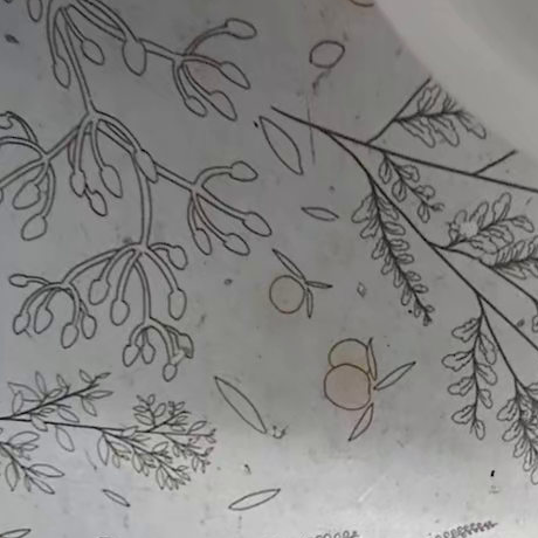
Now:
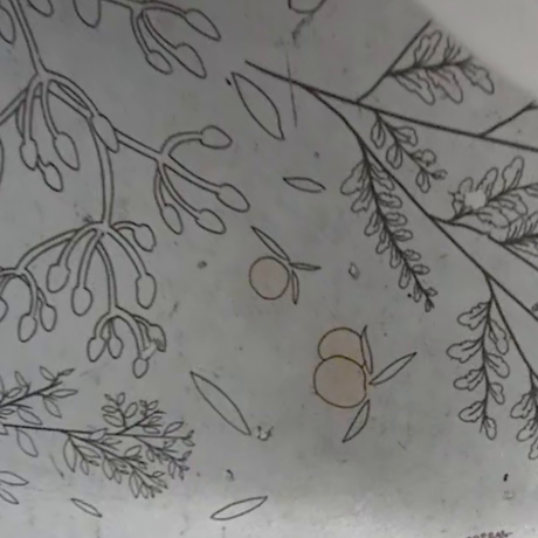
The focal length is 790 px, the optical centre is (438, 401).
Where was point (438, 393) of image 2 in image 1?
[433, 398]
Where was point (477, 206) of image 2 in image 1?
[470, 234]
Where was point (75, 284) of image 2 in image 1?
[114, 297]
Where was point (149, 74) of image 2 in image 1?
[186, 116]
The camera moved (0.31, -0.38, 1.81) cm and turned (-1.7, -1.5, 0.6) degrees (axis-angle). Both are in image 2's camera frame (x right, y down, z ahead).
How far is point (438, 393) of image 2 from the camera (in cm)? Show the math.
Same point in image 1: (433, 398)
Lens distortion: small
Without the rotation = (433, 398) rotated by (1.7, 1.5, -0.6) degrees = (454, 374)
Disparity in y = 374 − 393 = -19 px
Pixels from centre = 374 − 401 = -27 px
Depth = (focal length × move down − pixels from centre × move ahead) / disparity = (790 × (-0.38) − (-27) × 1.81) / (-19) = (-300.2 − (-48.87)) / (-19) = -251.33 / (-19) = 13.2 cm
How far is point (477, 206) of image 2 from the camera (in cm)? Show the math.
Same point in image 1: (470, 234)
Lens distortion: small, but non-square pixels can throw off triangulation
Estimated depth ≈ 12.7 cm
